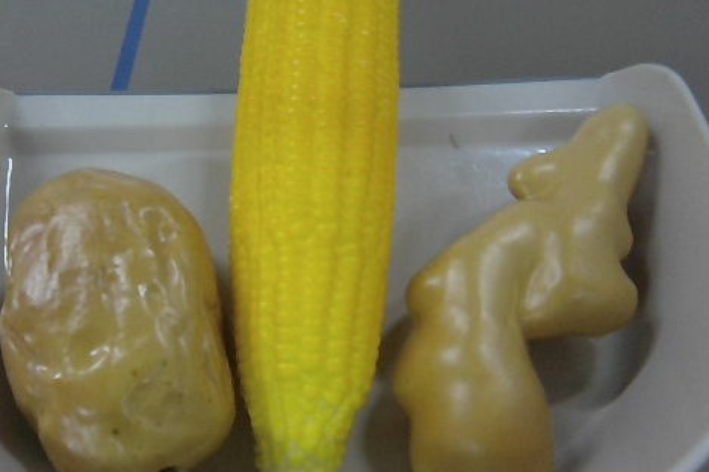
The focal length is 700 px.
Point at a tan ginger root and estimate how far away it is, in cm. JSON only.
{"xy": [538, 273], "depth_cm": 21.6}
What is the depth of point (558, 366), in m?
0.24
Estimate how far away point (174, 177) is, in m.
0.28
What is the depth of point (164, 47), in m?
0.43
